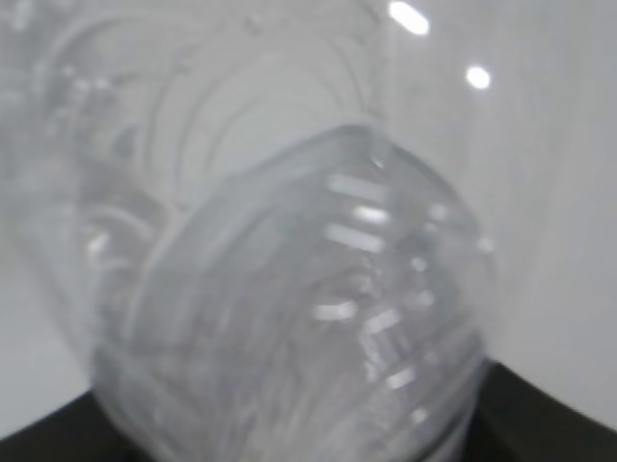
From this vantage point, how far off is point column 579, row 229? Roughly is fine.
33cm
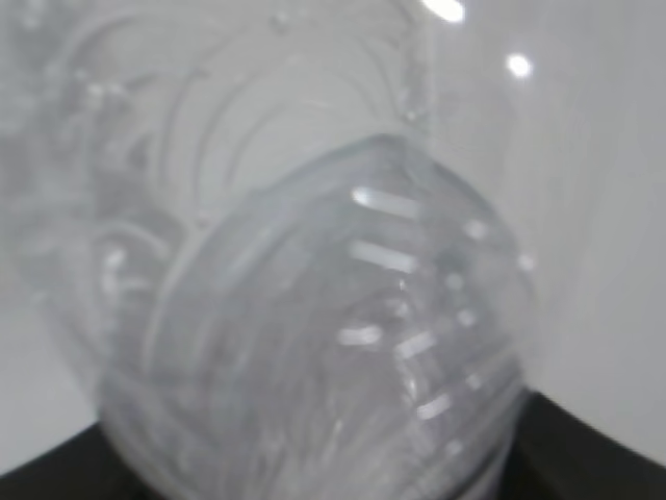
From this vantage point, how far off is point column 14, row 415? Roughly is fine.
27cm
